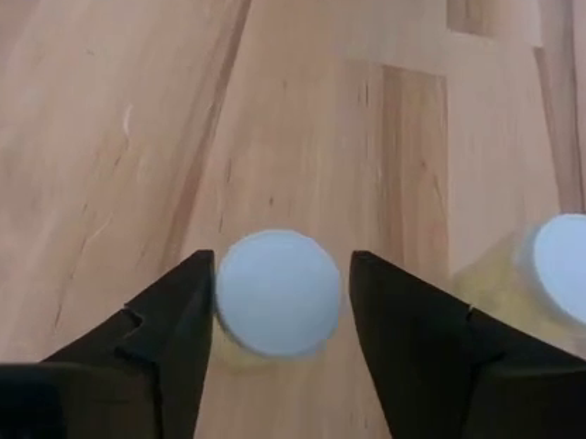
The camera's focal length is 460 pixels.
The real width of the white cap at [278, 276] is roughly 2.5 centimeters.
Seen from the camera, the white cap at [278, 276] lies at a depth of 9.2 centimeters.
